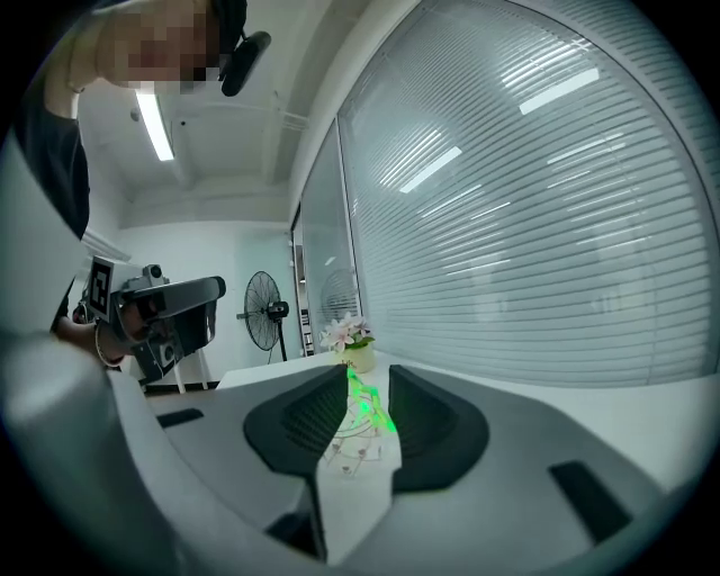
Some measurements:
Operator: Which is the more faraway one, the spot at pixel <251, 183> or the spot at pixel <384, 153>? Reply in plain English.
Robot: The spot at pixel <251, 183> is further.
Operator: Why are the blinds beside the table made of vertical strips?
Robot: They aren't; the blinds have horizontal slats.
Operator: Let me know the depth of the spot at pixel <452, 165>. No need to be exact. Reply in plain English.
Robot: Around 0.4 meters.
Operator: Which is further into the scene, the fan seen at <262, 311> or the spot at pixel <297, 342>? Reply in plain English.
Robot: The spot at pixel <297, 342> is the more distant one.
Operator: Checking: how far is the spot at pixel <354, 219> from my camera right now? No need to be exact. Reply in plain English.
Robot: Maybe 0.9 meters.
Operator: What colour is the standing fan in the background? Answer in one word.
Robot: Black
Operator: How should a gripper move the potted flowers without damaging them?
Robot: Grip the pot gently, keeping it upright.
